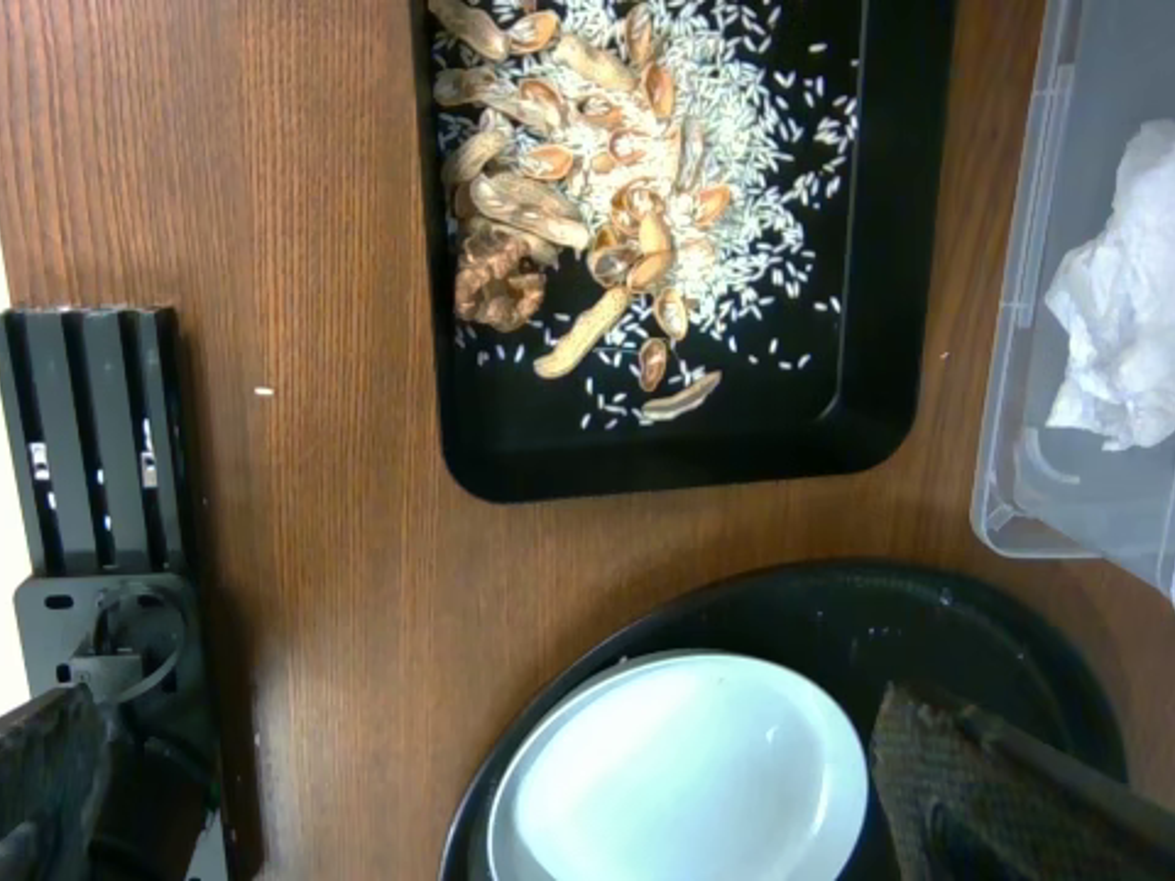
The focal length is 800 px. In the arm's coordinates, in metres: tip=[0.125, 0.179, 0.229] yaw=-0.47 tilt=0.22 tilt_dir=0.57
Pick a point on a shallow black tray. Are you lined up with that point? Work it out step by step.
Shallow black tray: pixel (867, 625)
Spot straight below the gripper: (426, 373)
Gap right in the picture ~ 0.209 m
Gap up in the picture ~ -0.124 m
Picture right, in the arm's axes = (cos(yaw), sin(yaw)) = (cos(-0.47), sin(-0.47)) = (0.892, -0.453)
Picture up, in the arm's axes = (-sin(yaw), cos(yaw)) = (0.453, 0.892)
Move = gap right * picture right + gap up * picture up = 0.209 * (0.892, -0.453) + (-0.124) * (0.453, 0.892) = (0.130, -0.205) m
New position = tip + move = (0.125, 0.179) + (0.130, -0.205) = (0.255, -0.026) m
Length of the move = sqrt(0.130**2 + (-0.205)**2) = 0.243 m
Lined up (within 0.02 m)? 0.243 >= 0.02, so no
